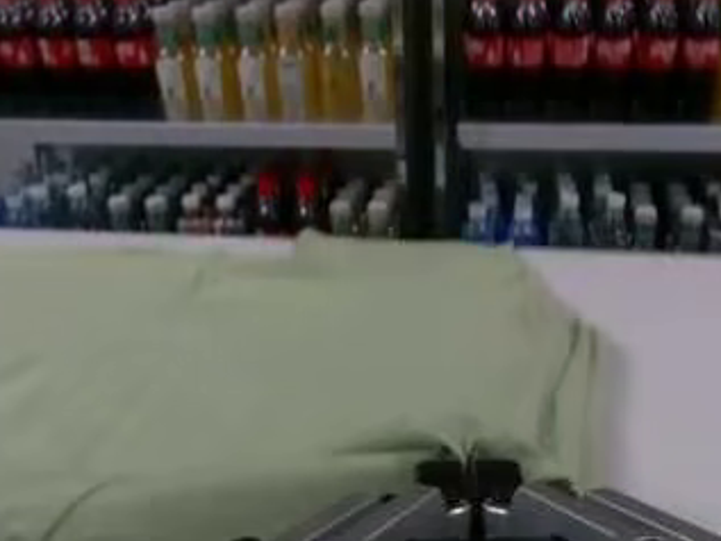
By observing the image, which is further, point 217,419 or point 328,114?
point 328,114

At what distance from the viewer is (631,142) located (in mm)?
1222

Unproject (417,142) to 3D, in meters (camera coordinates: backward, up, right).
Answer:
(-1.229, 0.207, 0.095)

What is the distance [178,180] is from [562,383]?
50.79 inches

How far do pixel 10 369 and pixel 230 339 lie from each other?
13.3cm

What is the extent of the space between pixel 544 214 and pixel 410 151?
1.018 feet

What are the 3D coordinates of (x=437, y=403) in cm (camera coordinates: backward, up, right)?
(-41.4, -7.4, 4.4)

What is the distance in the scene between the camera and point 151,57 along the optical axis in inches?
54.91

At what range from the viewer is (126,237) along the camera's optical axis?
2.284ft

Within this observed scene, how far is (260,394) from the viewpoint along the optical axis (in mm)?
436

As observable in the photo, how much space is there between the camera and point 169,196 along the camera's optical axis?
59.93 inches

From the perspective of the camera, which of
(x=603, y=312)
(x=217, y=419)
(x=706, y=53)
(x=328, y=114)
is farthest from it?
(x=328, y=114)

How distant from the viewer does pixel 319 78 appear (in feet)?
4.421

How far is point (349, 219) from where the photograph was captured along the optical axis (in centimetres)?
141.0

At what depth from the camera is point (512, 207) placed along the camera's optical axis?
4.659 ft

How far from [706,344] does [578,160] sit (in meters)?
1.068

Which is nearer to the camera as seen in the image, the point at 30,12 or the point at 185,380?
the point at 185,380

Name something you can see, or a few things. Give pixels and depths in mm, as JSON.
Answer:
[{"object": "cloth", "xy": [123, 394], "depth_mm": 445}]
